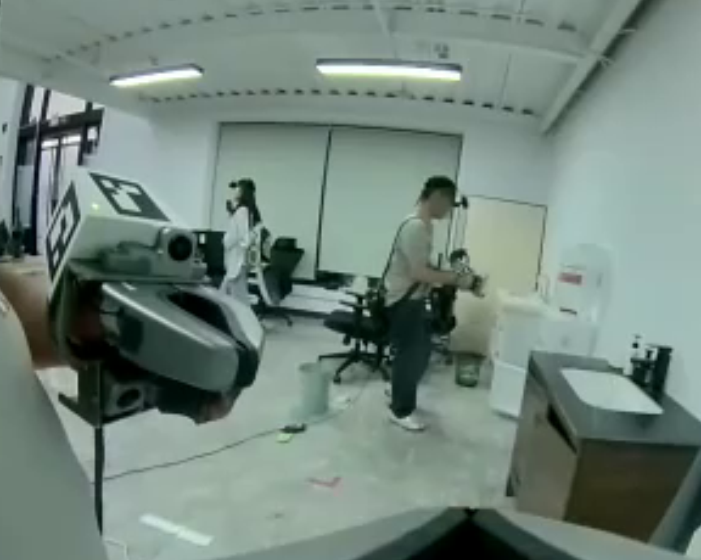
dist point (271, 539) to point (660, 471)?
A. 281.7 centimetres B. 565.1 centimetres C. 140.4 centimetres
C
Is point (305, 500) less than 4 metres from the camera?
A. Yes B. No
A
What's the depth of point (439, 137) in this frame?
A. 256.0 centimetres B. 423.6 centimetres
B
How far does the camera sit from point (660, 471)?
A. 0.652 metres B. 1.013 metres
A
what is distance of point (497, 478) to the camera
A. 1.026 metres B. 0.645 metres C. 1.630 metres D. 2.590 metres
C
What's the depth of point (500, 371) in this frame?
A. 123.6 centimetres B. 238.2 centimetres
B
